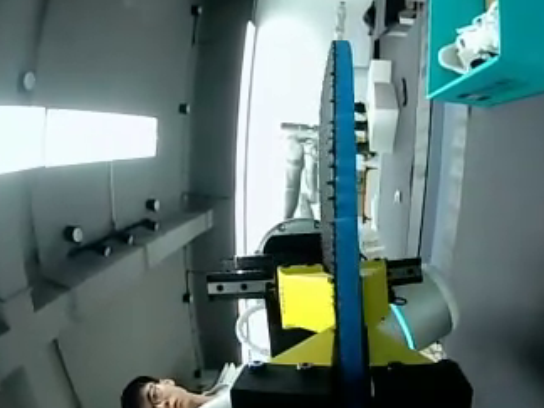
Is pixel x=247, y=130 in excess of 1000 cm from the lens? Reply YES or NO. NO
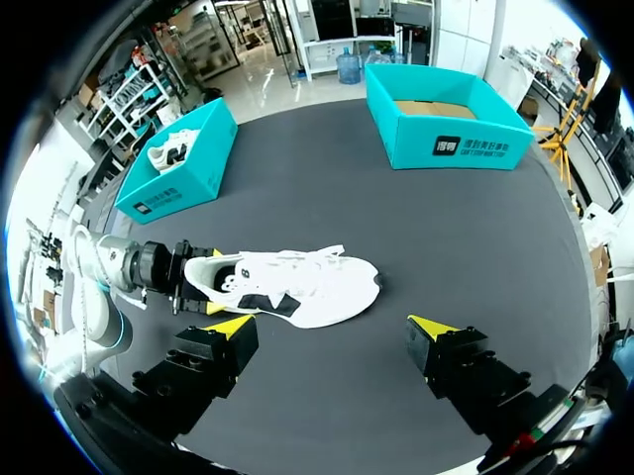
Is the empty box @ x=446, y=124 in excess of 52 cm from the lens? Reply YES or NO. NO
